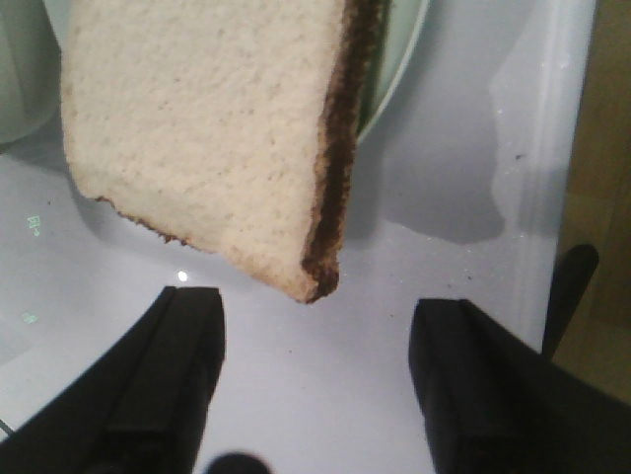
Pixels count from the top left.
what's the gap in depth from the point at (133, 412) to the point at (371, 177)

Around 9.7 cm deeper.

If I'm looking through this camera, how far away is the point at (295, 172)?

About 13.6 cm from the camera.

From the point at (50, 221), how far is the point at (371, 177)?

It's about 26.8 cm.

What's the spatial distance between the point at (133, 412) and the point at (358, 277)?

Roughly 12.6 cm in a straight line.

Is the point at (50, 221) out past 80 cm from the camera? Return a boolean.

false

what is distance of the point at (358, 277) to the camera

Around 19.1 cm.

